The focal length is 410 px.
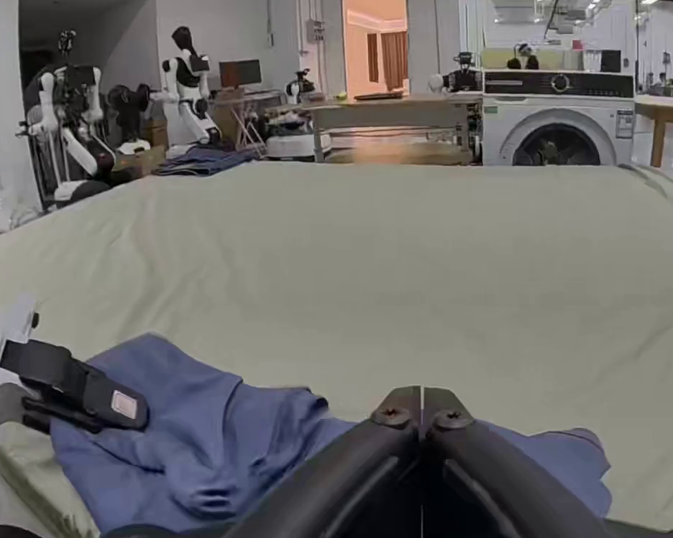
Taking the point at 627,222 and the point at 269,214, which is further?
the point at 269,214

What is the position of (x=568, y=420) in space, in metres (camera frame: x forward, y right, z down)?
(0.266, 0.169, 0.122)

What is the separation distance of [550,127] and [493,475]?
4.655ft

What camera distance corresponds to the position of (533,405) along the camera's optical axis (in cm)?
28.8

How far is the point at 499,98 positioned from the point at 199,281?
1.18 meters

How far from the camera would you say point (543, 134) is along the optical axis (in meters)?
1.22

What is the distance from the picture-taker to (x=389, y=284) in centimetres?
50.0

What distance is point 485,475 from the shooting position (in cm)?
6.9

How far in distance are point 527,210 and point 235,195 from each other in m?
0.65

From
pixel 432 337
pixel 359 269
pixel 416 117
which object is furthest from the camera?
pixel 416 117

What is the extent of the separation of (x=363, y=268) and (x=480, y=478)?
478 millimetres

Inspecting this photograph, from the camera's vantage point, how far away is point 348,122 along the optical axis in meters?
1.71

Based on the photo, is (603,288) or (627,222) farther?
(627,222)

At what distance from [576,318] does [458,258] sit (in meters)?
0.20

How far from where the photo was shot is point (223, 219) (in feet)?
2.56

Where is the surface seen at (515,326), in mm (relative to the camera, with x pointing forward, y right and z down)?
(385, 178, 62)

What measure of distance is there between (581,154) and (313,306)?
119.1cm

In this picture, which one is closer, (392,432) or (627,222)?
(392,432)

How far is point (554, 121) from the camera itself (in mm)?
1175

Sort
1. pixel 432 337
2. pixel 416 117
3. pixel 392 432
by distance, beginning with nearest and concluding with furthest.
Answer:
1. pixel 392 432
2. pixel 432 337
3. pixel 416 117

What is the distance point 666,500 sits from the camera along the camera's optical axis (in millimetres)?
178

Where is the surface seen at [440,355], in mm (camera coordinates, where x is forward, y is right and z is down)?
(366, 93, 82)

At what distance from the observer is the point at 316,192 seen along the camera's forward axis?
90.7 cm
